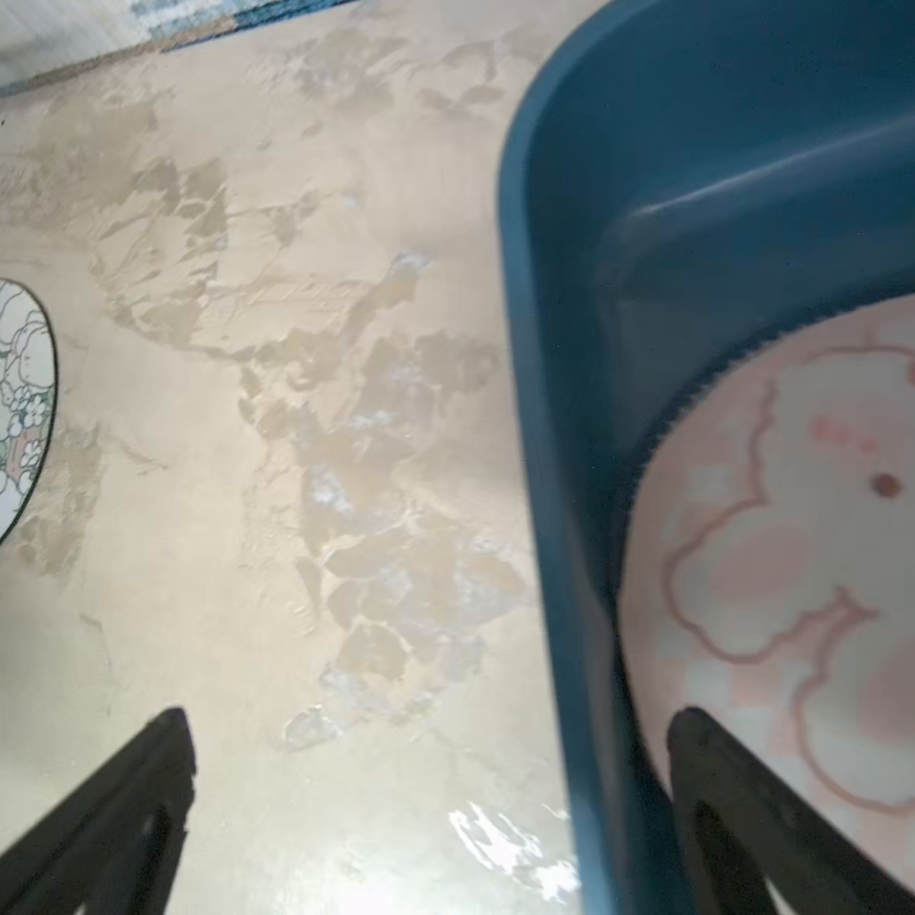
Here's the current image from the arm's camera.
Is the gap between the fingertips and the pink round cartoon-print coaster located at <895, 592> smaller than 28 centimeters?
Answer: yep
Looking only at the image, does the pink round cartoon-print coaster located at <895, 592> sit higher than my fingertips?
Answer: yep
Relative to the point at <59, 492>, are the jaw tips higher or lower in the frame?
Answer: lower
